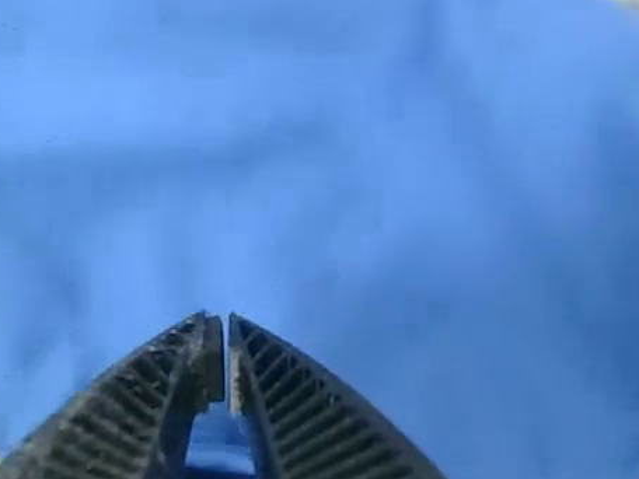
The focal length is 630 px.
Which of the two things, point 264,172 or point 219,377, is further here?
point 264,172

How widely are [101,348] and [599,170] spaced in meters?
0.125

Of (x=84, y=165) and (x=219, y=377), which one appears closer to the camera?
(x=219, y=377)

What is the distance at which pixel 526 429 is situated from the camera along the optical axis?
164mm

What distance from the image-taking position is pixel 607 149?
6.03 inches

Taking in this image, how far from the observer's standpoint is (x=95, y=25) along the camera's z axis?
14.1cm

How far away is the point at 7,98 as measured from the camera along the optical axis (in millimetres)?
143

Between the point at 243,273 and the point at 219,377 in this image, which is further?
the point at 243,273

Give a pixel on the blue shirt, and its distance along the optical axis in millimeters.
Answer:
(383, 130), 149 millimeters

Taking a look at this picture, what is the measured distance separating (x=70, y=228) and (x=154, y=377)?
56 mm

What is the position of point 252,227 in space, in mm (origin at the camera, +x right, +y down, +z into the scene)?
(-16, -3, 151)

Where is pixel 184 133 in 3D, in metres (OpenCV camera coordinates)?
(-0.032, -0.025, 0.147)

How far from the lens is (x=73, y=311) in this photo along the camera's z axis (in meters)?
0.152

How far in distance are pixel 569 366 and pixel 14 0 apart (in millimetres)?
156

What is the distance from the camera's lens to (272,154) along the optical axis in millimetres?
149

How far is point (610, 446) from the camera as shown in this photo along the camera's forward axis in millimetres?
166

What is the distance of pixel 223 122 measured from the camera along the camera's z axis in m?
0.147

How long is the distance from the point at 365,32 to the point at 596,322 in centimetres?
8.8
